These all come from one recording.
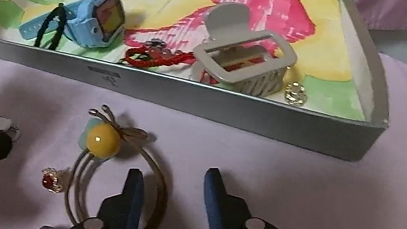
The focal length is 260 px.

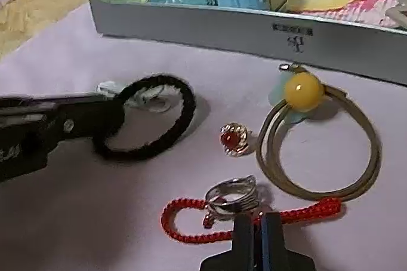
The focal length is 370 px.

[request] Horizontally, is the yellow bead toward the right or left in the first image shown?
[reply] left
